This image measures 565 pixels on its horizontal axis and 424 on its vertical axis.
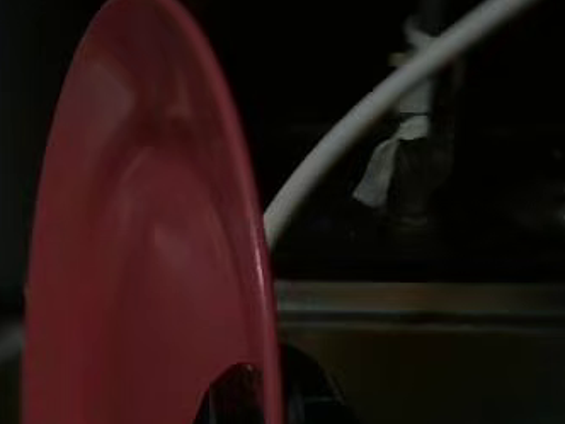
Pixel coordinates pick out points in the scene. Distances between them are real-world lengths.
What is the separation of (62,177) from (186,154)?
2.71 inches

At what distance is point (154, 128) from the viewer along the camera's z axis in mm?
174

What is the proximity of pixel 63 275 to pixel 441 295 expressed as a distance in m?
0.263

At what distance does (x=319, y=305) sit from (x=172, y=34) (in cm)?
28.9

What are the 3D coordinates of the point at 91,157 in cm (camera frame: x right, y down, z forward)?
(-5.7, -1.6, 20.1)

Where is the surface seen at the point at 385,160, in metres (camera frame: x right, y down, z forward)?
(0.061, -0.030, 0.421)

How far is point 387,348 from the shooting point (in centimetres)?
40.7

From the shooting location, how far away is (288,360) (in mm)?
91

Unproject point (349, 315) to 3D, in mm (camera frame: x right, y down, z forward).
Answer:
(40, 62, 412)

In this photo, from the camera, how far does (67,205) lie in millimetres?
213

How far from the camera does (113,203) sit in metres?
0.198

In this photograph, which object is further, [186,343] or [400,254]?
[400,254]

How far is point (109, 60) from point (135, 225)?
1.75 inches

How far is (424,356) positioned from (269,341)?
0.342 meters

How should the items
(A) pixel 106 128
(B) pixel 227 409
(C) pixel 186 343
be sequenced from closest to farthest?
1. (B) pixel 227 409
2. (C) pixel 186 343
3. (A) pixel 106 128

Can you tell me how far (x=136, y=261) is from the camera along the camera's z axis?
0.186 m

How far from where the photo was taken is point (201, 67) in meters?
0.124

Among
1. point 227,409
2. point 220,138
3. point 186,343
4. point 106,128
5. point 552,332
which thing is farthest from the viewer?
point 552,332

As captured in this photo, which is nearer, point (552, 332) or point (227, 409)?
point (227, 409)

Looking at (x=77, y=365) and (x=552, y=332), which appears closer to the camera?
(x=77, y=365)

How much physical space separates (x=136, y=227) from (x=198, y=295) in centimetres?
4.2

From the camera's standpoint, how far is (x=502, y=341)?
1.333 ft

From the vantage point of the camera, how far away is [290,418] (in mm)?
82
